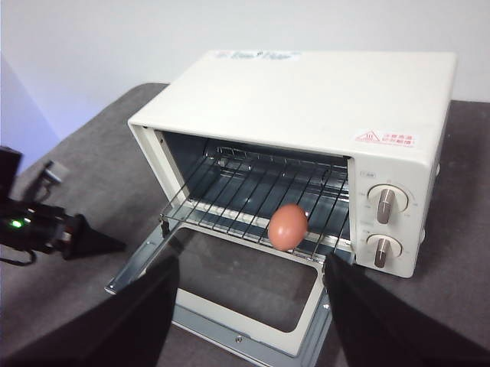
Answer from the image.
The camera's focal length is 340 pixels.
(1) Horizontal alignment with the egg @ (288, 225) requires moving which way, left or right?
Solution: right
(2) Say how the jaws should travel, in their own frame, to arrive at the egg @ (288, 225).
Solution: 4.3 cm to the right, 11.8 cm down, 25.0 cm forward
